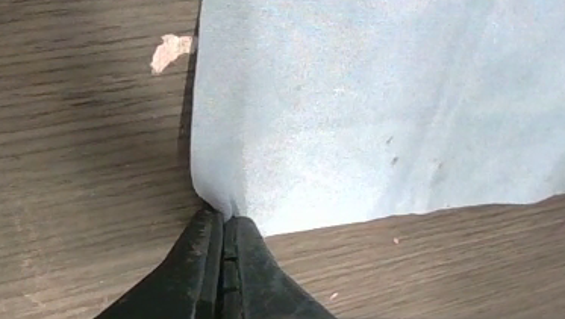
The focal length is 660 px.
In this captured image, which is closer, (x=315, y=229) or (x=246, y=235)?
(x=246, y=235)

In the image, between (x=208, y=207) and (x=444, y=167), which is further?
(x=444, y=167)

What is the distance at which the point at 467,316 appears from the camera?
8.98 inches

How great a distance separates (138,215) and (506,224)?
0.12 m

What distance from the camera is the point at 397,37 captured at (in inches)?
5.47

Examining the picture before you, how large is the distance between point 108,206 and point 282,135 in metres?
0.04

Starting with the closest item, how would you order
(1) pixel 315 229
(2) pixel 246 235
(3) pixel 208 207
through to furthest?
(2) pixel 246 235 → (3) pixel 208 207 → (1) pixel 315 229

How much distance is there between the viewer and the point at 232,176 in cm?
14.4

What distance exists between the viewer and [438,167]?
17.1 cm

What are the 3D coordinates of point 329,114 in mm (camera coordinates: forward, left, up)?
(145, -10, 10)

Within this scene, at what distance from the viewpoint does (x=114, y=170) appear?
0.428 feet

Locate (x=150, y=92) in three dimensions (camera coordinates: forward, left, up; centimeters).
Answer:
(12.3, 2.5, 1.3)

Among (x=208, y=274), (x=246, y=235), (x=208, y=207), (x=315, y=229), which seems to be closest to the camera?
(x=208, y=274)

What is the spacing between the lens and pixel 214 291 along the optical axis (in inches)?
3.87

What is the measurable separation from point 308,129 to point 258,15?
3.2 centimetres

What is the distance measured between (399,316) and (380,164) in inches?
2.77

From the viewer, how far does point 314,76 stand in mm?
136

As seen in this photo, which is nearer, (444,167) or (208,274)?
(208,274)

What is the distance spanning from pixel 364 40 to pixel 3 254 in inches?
3.41

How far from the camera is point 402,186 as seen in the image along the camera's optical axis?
17.0 cm

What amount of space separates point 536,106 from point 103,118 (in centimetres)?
11.0

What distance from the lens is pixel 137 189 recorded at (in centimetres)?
13.6

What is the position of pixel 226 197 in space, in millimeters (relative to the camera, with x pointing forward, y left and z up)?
(147, 13, -8)
